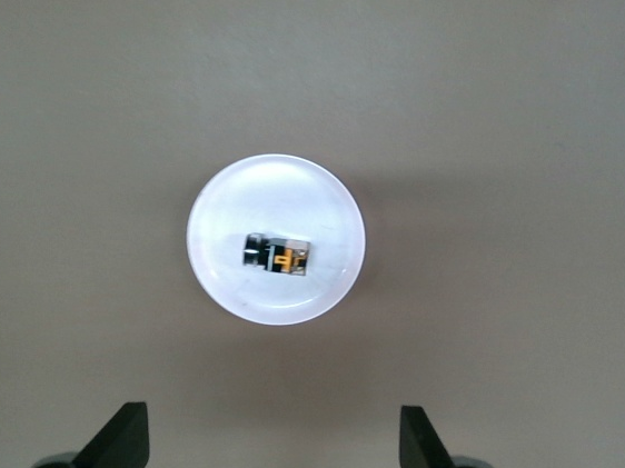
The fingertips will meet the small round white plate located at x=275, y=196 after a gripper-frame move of 1.9 cm left, 9.2 cm up and 30.5 cm forward.
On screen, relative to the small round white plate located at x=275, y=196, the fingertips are lower.
